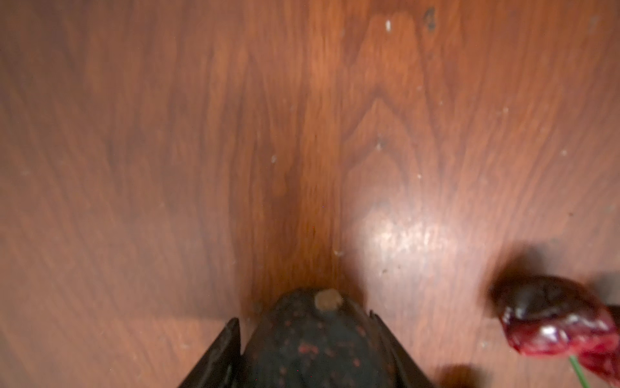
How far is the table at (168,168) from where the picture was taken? 8.0 cm from the camera.
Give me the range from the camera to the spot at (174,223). Its depth is about 8.7 cm.
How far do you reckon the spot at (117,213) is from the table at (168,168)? Roughly 2.9 cm.
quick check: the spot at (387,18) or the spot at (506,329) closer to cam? Pretty sure it's the spot at (387,18).
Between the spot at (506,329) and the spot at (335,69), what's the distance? It comes to 11.8 cm.
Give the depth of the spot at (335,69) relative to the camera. I'd estimate 7.0 cm.
